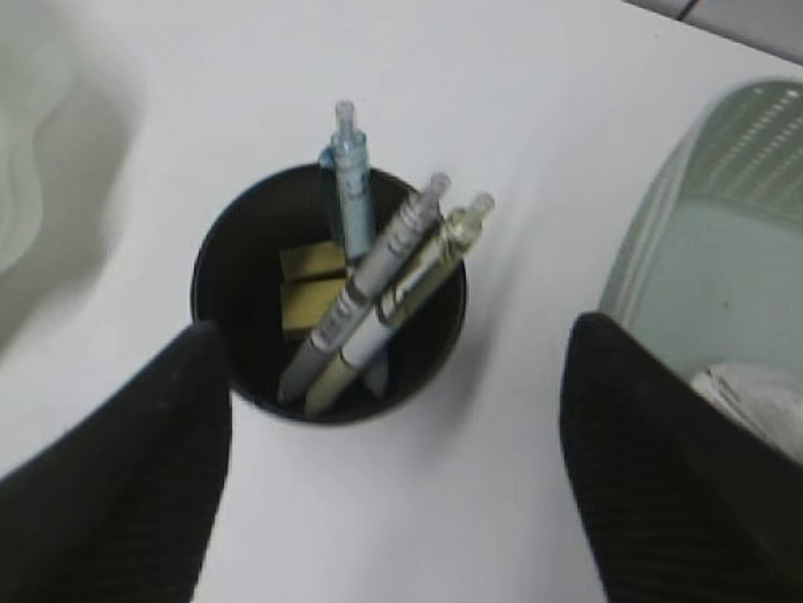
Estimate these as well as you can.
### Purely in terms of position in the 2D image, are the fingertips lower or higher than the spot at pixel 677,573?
higher

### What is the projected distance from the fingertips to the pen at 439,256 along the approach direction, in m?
0.060

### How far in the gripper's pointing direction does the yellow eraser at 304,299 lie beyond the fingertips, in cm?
11.2

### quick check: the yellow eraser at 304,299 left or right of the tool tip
left

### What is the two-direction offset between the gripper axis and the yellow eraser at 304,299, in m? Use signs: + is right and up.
(-0.028, -0.050)

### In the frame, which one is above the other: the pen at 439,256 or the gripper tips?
the pen at 439,256

